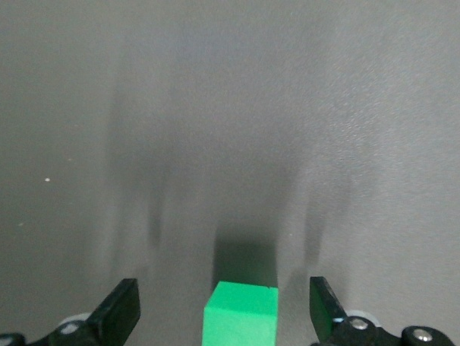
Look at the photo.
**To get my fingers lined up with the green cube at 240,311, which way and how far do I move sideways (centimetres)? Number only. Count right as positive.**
+0.9

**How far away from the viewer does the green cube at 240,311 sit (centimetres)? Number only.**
13.9

